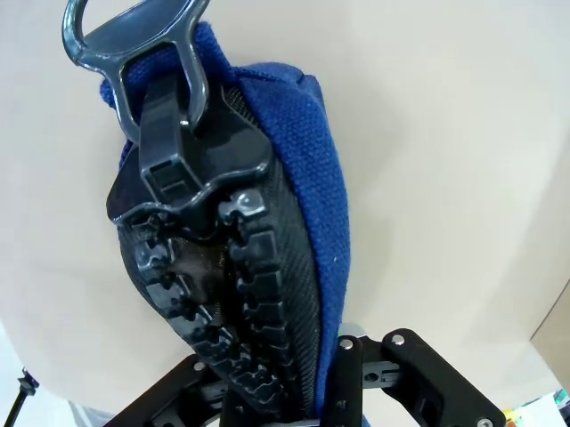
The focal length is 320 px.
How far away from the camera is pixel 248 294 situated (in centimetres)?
6.3

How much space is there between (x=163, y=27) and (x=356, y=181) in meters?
0.116

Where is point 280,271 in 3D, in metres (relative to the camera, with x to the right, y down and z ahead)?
(-0.001, 0.010, 0.061)

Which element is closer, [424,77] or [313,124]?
[313,124]

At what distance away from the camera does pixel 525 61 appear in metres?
0.125

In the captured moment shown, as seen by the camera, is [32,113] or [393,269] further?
[393,269]

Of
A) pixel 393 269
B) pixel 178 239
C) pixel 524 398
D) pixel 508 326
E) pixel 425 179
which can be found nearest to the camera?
pixel 178 239

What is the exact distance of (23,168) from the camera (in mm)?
133

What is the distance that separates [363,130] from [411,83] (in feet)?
0.106

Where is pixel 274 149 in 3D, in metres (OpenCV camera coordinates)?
(-0.002, -0.013, 0.061)

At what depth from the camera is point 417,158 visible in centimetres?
14.8

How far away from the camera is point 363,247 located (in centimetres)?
16.9

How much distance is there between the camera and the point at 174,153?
0.052m

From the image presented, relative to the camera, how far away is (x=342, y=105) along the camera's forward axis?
13.4 centimetres

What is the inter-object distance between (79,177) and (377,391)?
0.264 metres

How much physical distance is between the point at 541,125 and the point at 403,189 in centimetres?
10.0

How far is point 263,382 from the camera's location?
0.073m

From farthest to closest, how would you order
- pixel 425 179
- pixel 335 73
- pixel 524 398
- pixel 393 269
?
1. pixel 524 398
2. pixel 393 269
3. pixel 425 179
4. pixel 335 73

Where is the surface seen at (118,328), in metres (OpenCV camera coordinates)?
(-0.111, 0.073, 0.186)

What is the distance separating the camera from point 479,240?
17.5cm

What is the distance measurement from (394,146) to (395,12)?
6.3 cm

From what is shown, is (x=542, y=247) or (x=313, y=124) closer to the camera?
(x=313, y=124)

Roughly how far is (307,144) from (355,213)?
10.1 centimetres
